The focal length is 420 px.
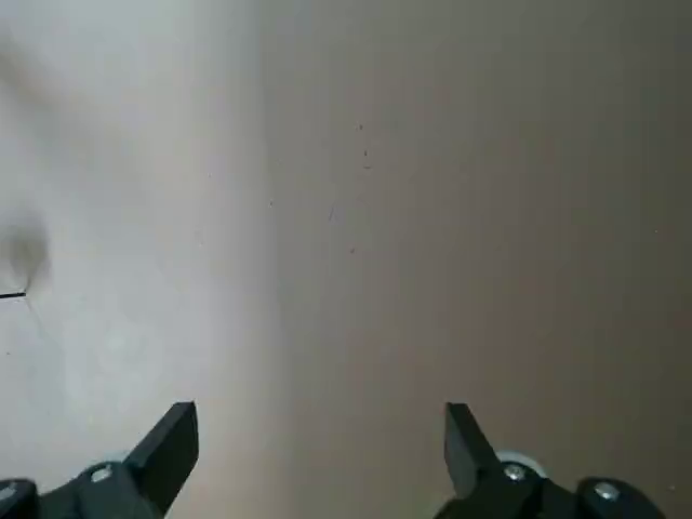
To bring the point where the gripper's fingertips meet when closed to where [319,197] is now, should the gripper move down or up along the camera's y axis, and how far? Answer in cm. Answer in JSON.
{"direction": "up", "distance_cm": 14.4}

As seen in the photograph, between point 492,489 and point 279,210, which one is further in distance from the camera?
point 279,210

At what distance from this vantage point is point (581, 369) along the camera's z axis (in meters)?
0.594

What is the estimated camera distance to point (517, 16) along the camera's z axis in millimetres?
549

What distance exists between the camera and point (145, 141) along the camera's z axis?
0.585m

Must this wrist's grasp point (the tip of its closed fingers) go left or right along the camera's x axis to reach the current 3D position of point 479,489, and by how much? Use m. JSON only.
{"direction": "right", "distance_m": 0.038}

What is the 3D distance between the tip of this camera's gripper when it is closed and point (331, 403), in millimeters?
484

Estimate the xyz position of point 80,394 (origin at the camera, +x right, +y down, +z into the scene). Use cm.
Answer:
(-40.4, 20.1, 62.8)

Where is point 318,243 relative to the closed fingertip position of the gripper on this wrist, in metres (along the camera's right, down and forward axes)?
(-0.032, -0.079, 0.436)

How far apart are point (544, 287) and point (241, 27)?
1.801 ft

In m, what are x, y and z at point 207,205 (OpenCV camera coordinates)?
(-0.199, -0.078, 0.591)

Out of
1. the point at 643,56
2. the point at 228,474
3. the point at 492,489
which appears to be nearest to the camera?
the point at 492,489

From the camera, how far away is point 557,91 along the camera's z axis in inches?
21.95

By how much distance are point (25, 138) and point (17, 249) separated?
159 mm

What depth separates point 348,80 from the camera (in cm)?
56.6

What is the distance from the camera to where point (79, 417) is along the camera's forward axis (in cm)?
63.2

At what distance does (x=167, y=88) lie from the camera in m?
0.576

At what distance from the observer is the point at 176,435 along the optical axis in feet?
0.399

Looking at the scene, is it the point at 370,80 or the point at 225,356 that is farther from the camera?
the point at 225,356

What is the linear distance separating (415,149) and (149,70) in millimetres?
383

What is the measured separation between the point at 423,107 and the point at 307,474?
21.93 inches

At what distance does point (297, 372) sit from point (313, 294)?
0.118m

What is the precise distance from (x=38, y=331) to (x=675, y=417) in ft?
3.084

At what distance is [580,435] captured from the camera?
60.4cm

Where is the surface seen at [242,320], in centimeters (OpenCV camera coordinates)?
(-15.2, 8.6, 60.7)

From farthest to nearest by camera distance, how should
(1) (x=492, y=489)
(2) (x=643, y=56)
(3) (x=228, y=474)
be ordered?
(3) (x=228, y=474) → (2) (x=643, y=56) → (1) (x=492, y=489)

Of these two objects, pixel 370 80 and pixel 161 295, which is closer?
pixel 370 80
